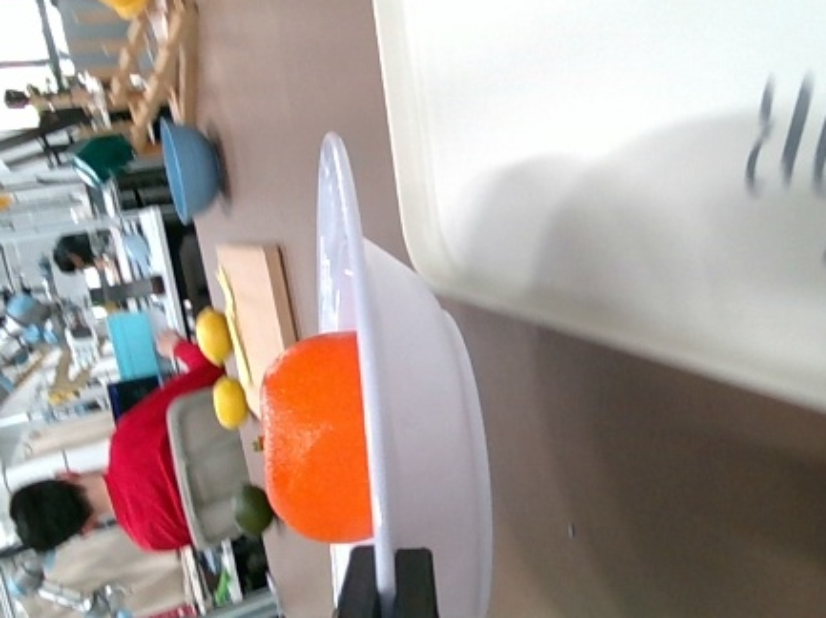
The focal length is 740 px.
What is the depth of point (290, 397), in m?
0.21
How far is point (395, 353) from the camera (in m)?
0.18
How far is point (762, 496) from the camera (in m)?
0.24
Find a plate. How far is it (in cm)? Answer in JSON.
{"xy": [424, 428], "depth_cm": 17.5}
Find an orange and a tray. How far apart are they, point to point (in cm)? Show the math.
Orange: at (317, 439), depth ~ 20.2 cm
Tray: at (746, 105), depth ~ 20.9 cm
Gap across the image ~ 15.3 cm
Depth gap = 20.9 - 20.2 = 0.7 cm
Straight-line distance = sqrt(gap across the image**2 + depth gap**2) = sqrt(15.3**2 + 0.7**2) = 15.3 cm
